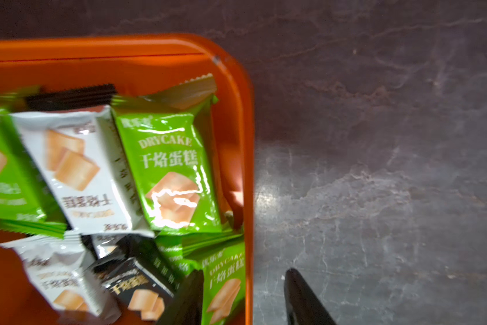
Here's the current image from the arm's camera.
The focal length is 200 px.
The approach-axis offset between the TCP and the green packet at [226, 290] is 0.025 metres.
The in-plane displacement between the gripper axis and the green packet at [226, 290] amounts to 0.011 metres left and 0.042 metres down.
